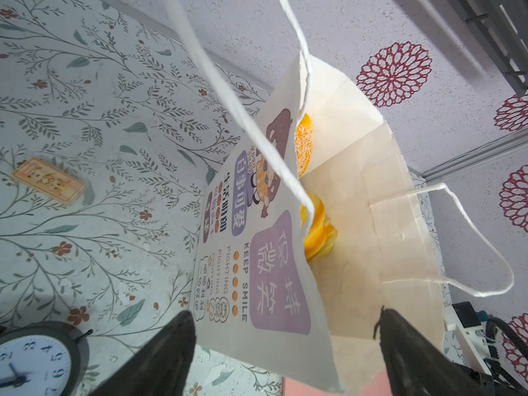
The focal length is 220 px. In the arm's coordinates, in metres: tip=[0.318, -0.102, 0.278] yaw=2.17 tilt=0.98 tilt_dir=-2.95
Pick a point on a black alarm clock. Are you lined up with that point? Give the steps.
Black alarm clock: pixel (41, 352)
Going straight down, the gripper lands at: (187, 306)
Error right in the image ≈ -0.130 m
Error up in the image ≈ -0.036 m
Image right, in the arm's axes = (cos(yaw), sin(yaw)) = (cos(2.17), sin(2.17)) = (-0.564, 0.826)
Image up, in the arm's axes = (-sin(yaw), cos(yaw)) = (-0.826, -0.564)
Move = error right × image right + error up × image up = -0.130 × (-0.564, 0.826) + (-0.036) × (-0.826, -0.564) = (0.103, -0.087) m
New position = tip + move = (0.318, -0.102) + (0.103, -0.087) = (0.421, -0.189) m
Length of the move = √(0.103² + (-0.087)²) = 0.135 m
Lined up (within 0.02 m)? 0.135 ≥ 0.02, so no
